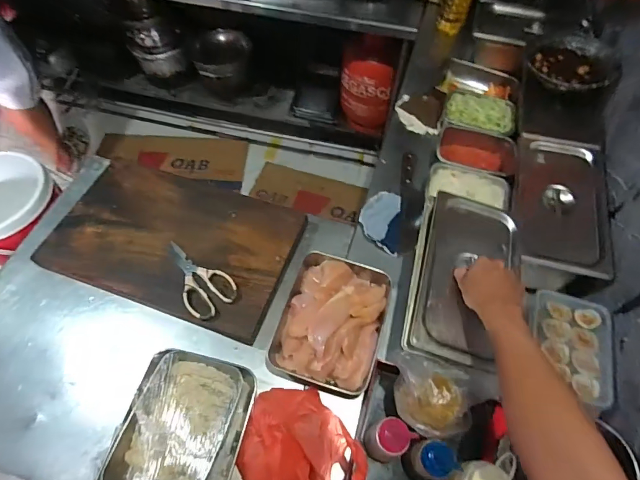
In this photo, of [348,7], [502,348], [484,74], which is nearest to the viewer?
[502,348]

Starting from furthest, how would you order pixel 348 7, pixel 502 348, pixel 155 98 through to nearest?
pixel 155 98, pixel 348 7, pixel 502 348

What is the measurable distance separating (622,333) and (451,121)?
0.63 m

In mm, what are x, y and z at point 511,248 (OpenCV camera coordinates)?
(362, 16, 745)

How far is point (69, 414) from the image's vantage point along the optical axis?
71.9cm

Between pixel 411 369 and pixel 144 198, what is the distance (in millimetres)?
678

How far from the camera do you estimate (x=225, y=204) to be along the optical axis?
0.90 m

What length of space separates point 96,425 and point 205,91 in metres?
1.83

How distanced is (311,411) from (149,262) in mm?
483

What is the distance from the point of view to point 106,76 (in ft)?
7.02

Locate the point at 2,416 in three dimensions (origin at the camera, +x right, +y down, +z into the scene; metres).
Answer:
(-0.565, 0.314, 0.702)

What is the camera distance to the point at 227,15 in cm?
191.0

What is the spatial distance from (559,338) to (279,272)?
20.79 inches

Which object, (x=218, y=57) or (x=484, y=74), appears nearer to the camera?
(x=484, y=74)

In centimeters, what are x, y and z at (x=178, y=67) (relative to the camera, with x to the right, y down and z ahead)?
(-74.0, -90.2, 206.5)

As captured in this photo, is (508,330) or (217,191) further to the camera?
(217,191)

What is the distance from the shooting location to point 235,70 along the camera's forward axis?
2.06 m

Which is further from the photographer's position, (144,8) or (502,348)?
(144,8)

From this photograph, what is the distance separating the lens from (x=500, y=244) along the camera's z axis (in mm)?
745

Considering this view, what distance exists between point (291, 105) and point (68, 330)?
156.7 centimetres

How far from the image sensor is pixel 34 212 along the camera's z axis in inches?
40.39

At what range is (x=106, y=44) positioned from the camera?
2052mm

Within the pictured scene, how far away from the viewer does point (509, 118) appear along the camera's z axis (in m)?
1.04
